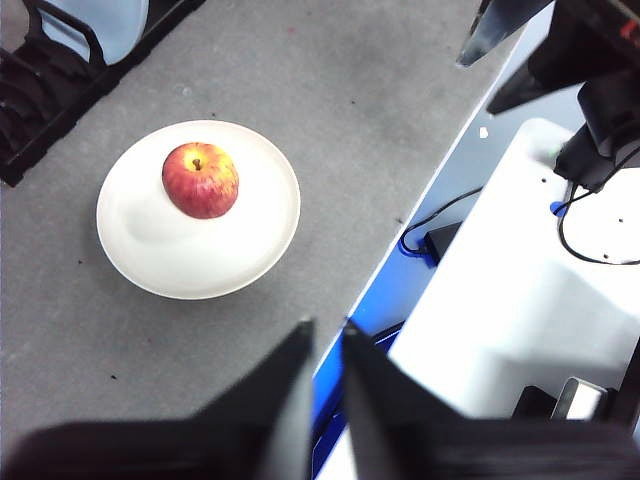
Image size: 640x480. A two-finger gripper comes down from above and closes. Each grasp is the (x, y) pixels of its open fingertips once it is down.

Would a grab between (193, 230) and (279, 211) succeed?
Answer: No

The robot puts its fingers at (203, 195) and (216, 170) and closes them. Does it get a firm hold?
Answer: No

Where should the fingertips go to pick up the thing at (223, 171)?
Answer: [[158, 197], [244, 165]]

